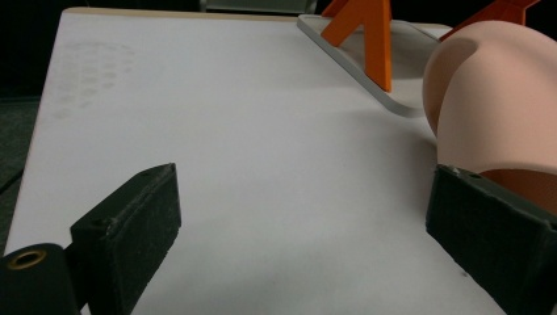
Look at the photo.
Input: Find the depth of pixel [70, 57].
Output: 26.2 centimetres
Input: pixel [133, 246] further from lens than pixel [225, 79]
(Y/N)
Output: N
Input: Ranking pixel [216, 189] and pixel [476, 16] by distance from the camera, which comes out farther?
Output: pixel [476, 16]
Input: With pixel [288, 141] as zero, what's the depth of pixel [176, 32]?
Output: 11.4 centimetres
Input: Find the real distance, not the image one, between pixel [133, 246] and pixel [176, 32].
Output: 33.6 centimetres
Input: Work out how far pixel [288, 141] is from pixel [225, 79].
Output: 10.3 centimetres
